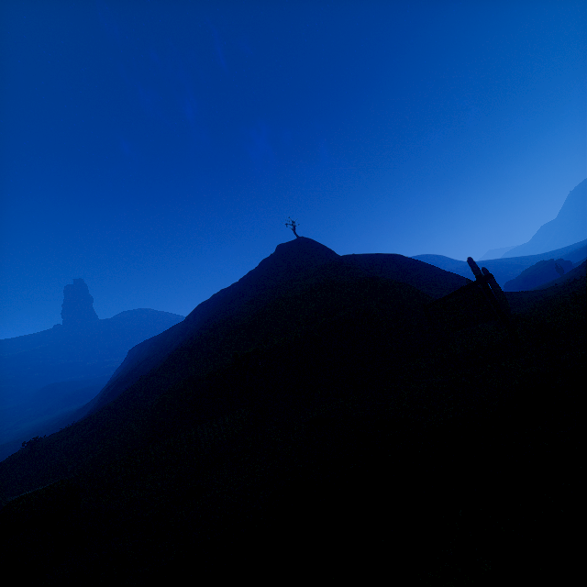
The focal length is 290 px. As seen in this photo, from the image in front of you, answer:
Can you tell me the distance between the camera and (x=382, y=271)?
117ft

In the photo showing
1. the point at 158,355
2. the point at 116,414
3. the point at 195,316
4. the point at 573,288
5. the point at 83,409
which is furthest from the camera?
the point at 83,409

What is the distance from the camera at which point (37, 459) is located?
20.9m

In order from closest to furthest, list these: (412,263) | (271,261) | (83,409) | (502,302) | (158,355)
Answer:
(502,302)
(412,263)
(271,261)
(158,355)
(83,409)

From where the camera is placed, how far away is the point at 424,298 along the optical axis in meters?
17.5

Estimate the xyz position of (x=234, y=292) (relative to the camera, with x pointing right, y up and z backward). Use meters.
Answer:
(-9.01, 0.21, -44.69)

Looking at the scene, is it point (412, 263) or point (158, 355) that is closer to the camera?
point (412, 263)

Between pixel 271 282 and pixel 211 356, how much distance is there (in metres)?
18.0

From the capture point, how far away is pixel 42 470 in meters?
19.7

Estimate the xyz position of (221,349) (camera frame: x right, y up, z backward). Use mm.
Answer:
(-5447, -4267, -22203)

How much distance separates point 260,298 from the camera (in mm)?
31281

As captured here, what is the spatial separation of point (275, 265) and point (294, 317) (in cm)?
2605

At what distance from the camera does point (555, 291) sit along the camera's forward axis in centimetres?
2477

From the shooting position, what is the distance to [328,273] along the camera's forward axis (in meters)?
27.9

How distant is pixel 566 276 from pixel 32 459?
65847mm

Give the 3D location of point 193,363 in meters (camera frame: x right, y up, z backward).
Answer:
(-8.78, -6.13, -25.66)

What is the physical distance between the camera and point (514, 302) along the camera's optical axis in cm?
2655

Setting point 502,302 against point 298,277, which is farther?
point 298,277

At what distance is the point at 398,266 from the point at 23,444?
41.7 m

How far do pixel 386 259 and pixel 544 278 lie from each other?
58733 mm

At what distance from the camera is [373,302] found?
674 inches

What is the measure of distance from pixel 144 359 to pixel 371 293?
159 feet

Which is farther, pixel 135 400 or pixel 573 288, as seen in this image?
pixel 135 400
